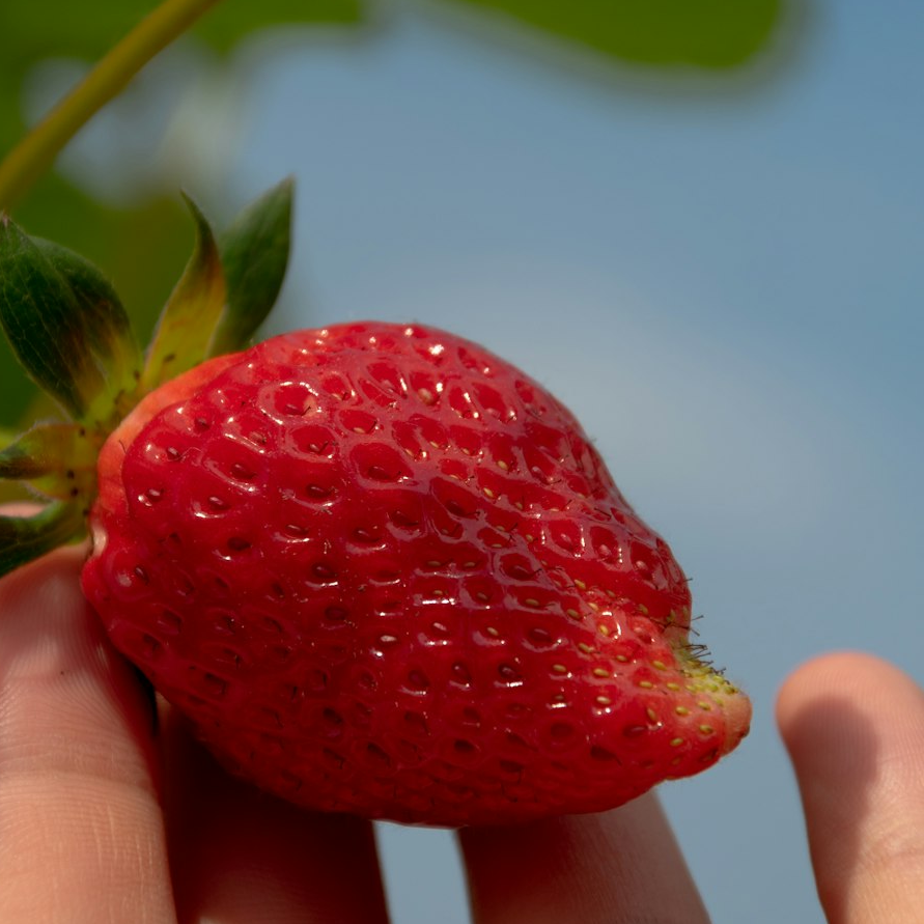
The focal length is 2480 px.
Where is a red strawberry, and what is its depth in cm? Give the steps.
Location: (400, 585)
Edges: (107, 445), (731, 744)
Apparent span = √((731 - 107)² + (744 - 445)²) = 692 px
Physical span ≈ 4.9 cm
Distance = focal length × physical span / apparent span = 2480 × 4.9 / 692 = 17.6 cm
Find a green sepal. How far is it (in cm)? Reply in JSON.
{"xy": [63, 324], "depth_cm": 17.7}
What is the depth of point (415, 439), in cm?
17.7
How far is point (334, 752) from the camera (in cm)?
17.9
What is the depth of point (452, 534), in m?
0.175
